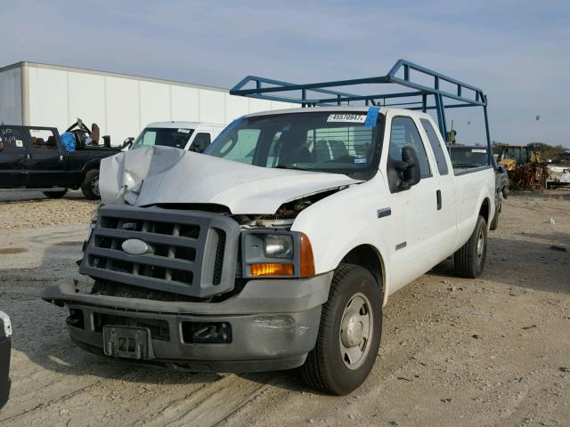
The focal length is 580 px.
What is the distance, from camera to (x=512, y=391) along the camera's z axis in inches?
148

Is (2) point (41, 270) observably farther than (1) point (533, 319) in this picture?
Yes

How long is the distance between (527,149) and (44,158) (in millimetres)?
22506

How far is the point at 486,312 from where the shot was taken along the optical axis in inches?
219

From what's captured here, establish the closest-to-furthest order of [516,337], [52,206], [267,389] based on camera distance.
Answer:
[267,389]
[516,337]
[52,206]

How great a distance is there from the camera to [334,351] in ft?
11.4

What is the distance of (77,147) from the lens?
617 inches

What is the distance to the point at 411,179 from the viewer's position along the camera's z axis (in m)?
4.39

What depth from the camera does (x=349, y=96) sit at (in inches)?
324

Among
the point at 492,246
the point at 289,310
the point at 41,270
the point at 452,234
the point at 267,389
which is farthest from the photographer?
the point at 492,246

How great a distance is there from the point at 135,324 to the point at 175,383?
67cm

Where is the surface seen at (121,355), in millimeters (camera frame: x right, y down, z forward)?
(-935, 813, 3322)

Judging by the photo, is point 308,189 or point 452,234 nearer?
point 308,189

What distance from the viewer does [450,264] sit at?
25.8ft

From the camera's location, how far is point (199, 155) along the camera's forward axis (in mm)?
3943

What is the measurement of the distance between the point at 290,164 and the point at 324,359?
1.84 metres

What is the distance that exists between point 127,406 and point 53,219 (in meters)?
9.44

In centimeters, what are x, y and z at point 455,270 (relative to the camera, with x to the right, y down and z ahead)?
(207, 70, 704)

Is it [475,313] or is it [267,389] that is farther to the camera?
[475,313]

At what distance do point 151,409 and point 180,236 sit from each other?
1.07 meters

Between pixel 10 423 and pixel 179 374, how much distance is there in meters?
1.11

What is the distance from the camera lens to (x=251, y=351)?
318cm

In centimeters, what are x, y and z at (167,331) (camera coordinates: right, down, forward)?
(-65, 66, 324)
